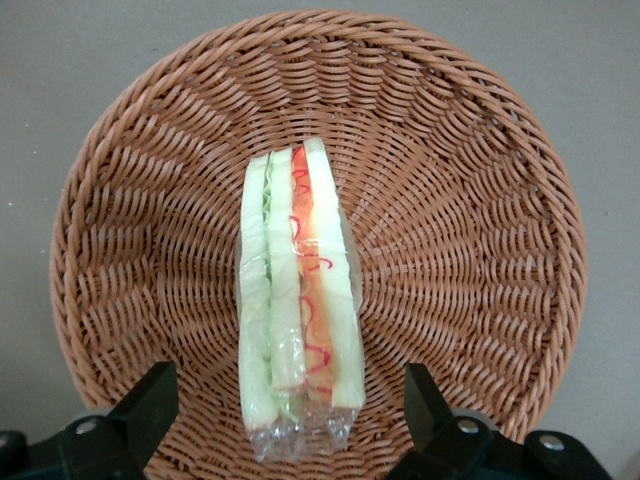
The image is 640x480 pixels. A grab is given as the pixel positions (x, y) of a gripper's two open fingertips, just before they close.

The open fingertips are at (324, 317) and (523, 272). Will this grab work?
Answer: No

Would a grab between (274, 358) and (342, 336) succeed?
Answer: No

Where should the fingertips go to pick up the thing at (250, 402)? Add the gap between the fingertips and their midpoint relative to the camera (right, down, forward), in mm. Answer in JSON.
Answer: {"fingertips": [[209, 298], [378, 256]], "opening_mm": 78, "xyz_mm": [-13, 14, 172]}

